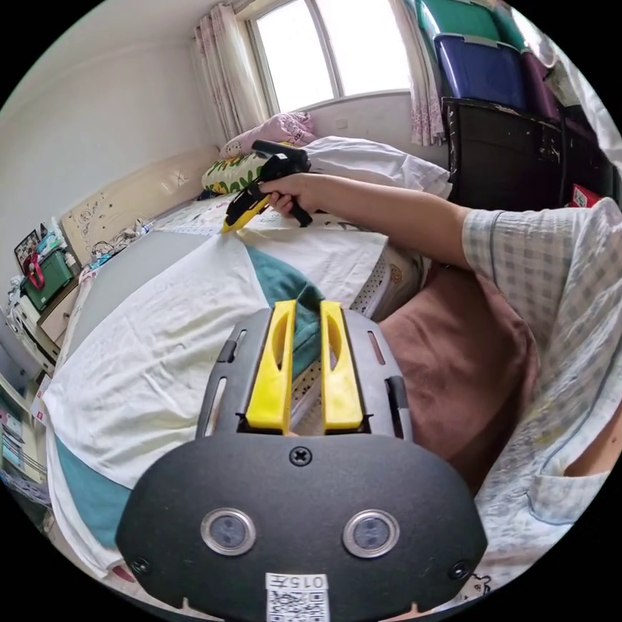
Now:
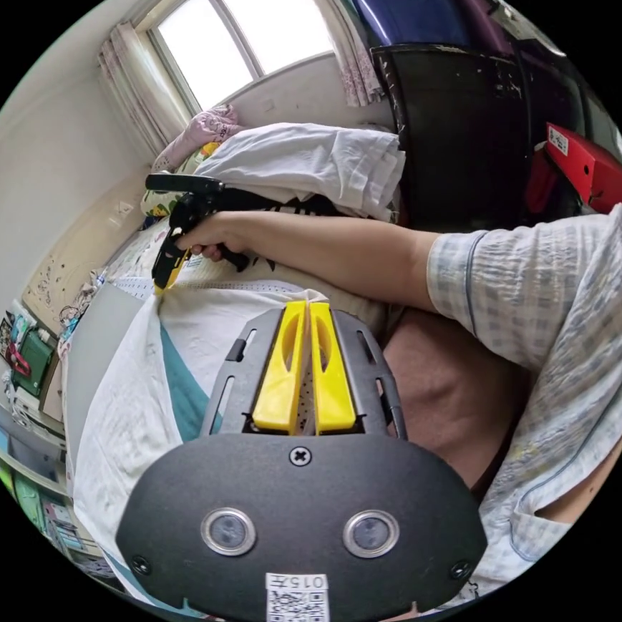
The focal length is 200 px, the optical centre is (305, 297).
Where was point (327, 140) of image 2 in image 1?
[399, 158]
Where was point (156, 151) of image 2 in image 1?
[228, 135]
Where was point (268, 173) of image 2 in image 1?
[354, 168]
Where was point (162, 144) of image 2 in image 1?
[236, 130]
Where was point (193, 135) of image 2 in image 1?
[271, 130]
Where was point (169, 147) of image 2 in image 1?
[244, 135]
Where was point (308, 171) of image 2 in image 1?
[385, 173]
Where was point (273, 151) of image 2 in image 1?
[360, 155]
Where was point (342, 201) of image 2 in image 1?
hidden
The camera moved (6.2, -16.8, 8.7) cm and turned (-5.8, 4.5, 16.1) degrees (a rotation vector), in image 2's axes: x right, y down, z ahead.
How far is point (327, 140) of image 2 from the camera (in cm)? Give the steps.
Same point in image 1: (399, 158)
Lens distortion: too large to triangulate
Depth by eye ≈ 32.3 cm
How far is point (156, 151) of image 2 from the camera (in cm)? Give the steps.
Same point in image 1: (228, 135)
Lens distortion: too large to triangulate
Depth by eye ≈ 165.1 cm
